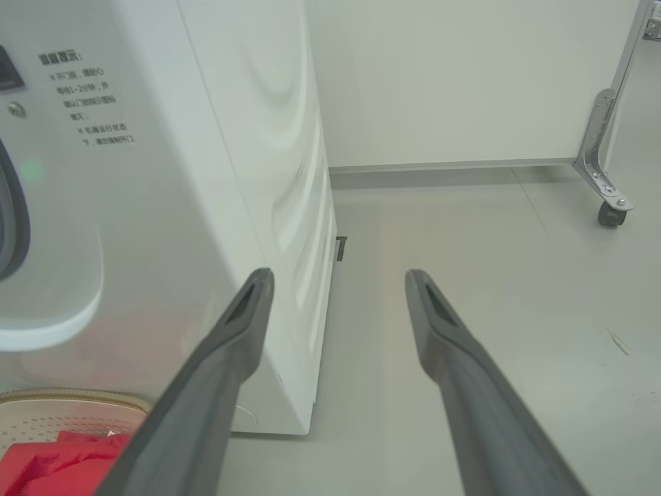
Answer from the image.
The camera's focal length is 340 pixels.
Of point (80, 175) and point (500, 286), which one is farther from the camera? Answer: Point (500, 286).
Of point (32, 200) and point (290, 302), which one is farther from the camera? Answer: Point (290, 302).
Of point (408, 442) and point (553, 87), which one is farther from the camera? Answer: Point (553, 87).
